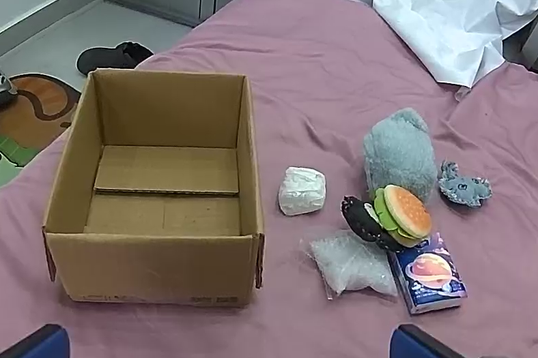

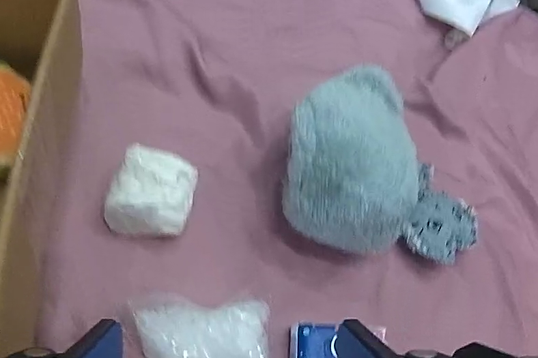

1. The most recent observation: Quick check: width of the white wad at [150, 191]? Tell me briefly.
1.7 inches wide.
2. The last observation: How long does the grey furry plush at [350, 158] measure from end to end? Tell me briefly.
Roughly 4.0 inches.
